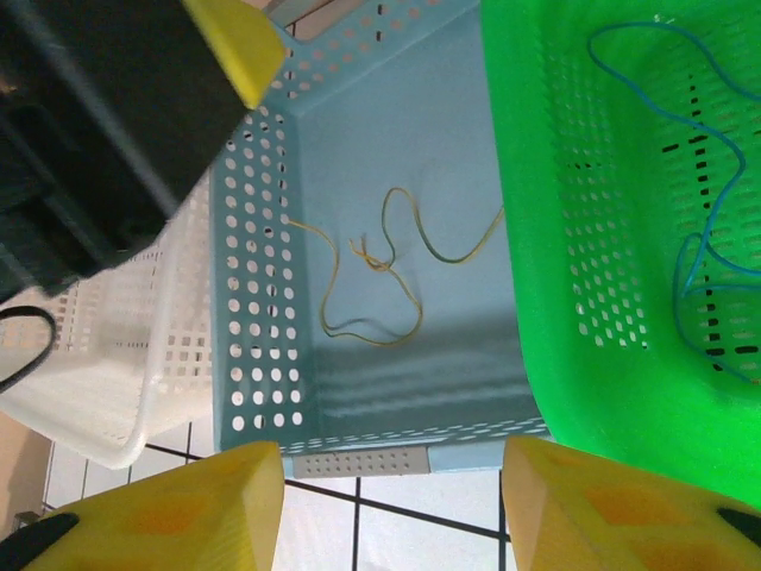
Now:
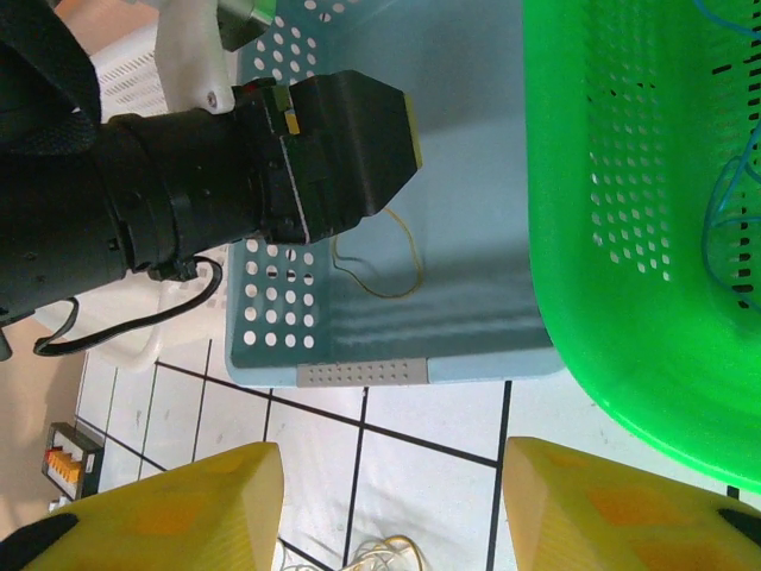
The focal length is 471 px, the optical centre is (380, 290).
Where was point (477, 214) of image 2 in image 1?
[456, 284]
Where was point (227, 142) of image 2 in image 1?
moved
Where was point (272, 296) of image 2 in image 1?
[258, 377]
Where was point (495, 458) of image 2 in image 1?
[497, 528]
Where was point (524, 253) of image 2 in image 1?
[507, 323]
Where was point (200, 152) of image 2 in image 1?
moved
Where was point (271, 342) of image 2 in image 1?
[260, 424]
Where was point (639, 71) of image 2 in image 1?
[598, 153]
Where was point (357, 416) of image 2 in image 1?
[352, 491]
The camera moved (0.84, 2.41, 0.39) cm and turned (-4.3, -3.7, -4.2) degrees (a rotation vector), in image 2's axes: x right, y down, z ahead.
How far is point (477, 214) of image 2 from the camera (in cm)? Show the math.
Same point in image 1: (456, 284)
Lens distortion: small
Corrected for the turn = (456, 284) rotated by (4.3, 3.7, 4.2) degrees = (489, 255)
Shift in y = 255 - 214 = 41 px
Pixels from centre = 255 - 290 = -35 px
Depth = (focal length * move down - pixels from centre * move ahead) / shift = (471 * 2.41 - (-35) * 0.39) / 41 = (1135.11 - (-13.65)) / 41 = 1148.76 / 41 = 28.0 cm
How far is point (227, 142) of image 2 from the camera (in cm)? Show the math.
Same point in image 1: it moved, so can't triangulate
Estimated depth ≈ 18.0 cm
